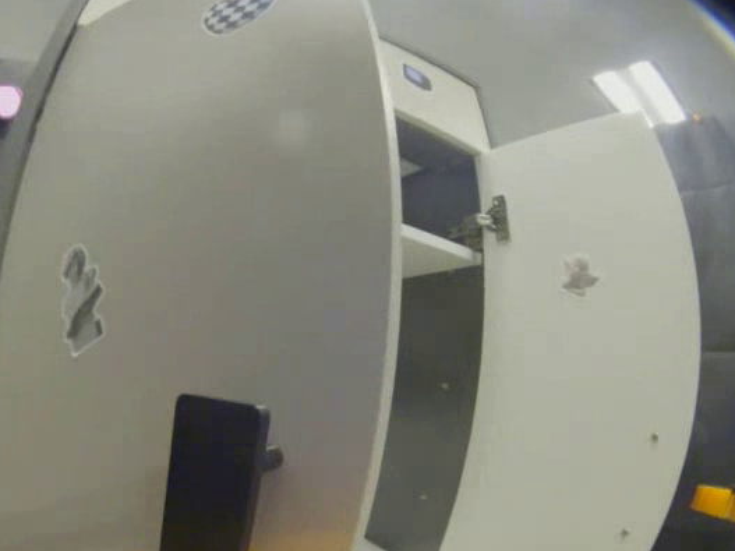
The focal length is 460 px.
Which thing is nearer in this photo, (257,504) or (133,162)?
(257,504)

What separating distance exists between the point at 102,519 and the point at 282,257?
3.89 inches

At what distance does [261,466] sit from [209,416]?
17mm

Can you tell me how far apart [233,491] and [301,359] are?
0.04 m

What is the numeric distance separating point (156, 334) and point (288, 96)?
8.8 centimetres

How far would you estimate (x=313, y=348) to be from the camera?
0.340 feet

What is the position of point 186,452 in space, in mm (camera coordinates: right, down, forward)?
(-38, 44, 84)

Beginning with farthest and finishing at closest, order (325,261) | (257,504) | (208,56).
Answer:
(208,56) → (325,261) → (257,504)

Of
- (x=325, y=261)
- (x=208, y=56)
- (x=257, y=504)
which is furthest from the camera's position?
(x=208, y=56)

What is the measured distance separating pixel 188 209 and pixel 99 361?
56 mm

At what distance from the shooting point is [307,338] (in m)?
0.10

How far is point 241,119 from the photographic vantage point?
122 mm

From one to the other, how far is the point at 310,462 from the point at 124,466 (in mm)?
52

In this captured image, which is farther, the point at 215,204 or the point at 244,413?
the point at 215,204

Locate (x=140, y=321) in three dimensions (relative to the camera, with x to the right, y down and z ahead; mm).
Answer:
(-61, 13, 108)

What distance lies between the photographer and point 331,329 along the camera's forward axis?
0.10 meters

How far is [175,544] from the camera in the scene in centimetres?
7.7

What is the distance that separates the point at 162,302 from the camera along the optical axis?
0.357ft

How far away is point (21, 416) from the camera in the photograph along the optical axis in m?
0.10

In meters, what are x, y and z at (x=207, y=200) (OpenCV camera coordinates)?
(-0.042, -0.024, 0.116)

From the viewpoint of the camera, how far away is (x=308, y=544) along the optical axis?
0.09 meters

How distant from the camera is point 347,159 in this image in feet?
0.38
